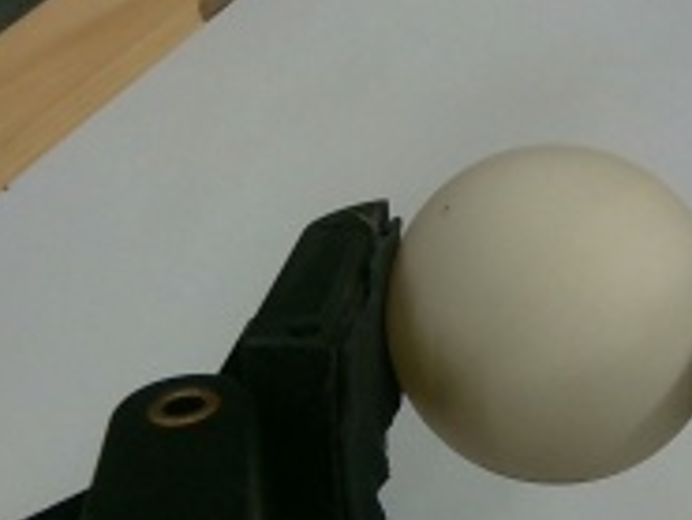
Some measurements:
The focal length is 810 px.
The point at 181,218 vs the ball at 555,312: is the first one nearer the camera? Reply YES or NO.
NO

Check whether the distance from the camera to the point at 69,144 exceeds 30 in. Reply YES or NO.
NO

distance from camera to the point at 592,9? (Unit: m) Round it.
roughly 0.36 m

